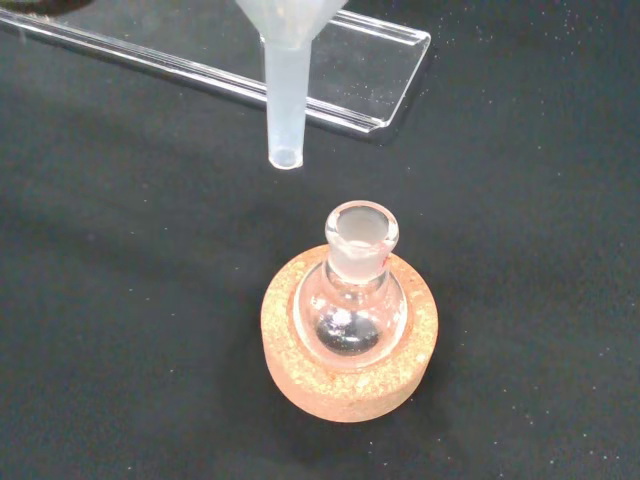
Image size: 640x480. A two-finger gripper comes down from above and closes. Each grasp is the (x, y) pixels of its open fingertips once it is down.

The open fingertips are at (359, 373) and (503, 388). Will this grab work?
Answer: No

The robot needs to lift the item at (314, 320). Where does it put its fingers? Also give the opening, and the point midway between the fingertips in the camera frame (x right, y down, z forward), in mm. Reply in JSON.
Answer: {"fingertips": [[270, 258], [438, 256]], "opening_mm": 69, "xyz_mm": [13, 7, 248]}

